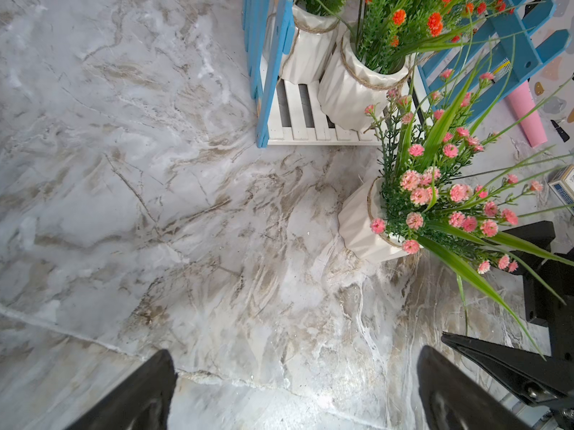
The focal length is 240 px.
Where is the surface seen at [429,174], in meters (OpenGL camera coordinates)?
(0.111, 0.029, -0.184)

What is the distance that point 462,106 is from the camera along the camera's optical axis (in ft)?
0.664

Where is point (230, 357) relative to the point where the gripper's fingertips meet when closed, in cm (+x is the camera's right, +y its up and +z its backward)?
(-5.8, -7.6, -14.0)

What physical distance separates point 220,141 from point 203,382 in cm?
24.0

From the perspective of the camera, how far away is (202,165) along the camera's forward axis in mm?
286

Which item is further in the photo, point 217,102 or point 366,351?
point 217,102

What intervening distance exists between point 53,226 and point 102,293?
0.077m

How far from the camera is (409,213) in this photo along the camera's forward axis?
0.667 ft

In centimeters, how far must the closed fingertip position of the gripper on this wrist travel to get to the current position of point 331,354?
18.8

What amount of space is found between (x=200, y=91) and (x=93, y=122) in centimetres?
11.9

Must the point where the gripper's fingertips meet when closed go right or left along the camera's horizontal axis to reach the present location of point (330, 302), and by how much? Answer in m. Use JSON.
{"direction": "right", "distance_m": 0.046}

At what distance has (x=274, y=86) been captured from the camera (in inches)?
9.19

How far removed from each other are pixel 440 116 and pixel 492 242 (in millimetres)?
116

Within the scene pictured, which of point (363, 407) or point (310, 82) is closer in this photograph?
point (363, 407)

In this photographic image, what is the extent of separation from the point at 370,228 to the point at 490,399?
0.609ft

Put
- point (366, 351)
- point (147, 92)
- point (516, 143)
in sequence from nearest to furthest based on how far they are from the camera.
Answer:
point (366, 351), point (147, 92), point (516, 143)

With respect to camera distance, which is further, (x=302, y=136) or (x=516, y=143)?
(x=516, y=143)

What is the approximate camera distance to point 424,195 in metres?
0.175

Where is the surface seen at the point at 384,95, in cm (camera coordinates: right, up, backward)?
(11.1, 12.6, -27.5)

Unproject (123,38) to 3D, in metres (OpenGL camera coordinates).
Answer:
(-0.200, 0.203, -0.312)

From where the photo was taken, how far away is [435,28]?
7.79 inches

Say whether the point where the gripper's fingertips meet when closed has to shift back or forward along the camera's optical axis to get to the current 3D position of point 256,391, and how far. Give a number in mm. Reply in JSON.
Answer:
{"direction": "forward", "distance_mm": 136}

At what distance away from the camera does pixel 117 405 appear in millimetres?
68

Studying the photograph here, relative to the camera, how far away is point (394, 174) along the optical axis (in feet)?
0.708

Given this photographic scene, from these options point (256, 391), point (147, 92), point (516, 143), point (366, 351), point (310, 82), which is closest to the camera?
point (256, 391)

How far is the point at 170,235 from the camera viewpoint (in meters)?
0.255

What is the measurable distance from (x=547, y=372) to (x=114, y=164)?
0.411 m
